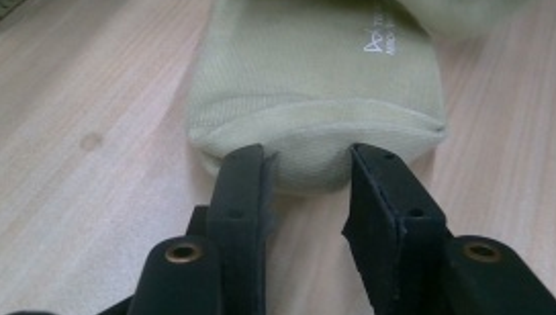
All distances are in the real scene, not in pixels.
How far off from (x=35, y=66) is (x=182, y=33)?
4.7 cm

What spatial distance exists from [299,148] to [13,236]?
75 mm

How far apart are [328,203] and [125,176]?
0.189 feet

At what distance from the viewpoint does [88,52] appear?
0.457 ft

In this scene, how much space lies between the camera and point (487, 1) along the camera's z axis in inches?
5.37

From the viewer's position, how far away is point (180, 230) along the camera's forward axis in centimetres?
11.7

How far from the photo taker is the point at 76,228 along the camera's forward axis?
113mm

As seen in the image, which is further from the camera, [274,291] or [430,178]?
[430,178]

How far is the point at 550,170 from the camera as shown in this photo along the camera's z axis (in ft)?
0.497

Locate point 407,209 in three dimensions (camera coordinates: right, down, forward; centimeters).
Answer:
(2.1, 0.9, 7.3)

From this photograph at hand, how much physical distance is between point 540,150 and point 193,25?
0.128m

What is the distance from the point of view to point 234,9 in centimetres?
12.8

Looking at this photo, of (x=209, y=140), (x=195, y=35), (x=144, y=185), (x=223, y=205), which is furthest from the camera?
(x=195, y=35)

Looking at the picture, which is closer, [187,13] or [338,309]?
[338,309]

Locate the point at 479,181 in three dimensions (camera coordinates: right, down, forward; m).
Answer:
(0.065, 0.008, 0.144)

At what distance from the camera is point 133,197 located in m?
0.119

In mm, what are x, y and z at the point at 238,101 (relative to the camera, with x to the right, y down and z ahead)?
(-9, -13, 103)

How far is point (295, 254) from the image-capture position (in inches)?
4.73

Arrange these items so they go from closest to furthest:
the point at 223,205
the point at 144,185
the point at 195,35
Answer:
1. the point at 223,205
2. the point at 144,185
3. the point at 195,35

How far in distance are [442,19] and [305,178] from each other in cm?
7.6

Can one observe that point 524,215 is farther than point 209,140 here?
Yes

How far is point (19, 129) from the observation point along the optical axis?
0.402 feet

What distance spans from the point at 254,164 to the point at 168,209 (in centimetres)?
4.2
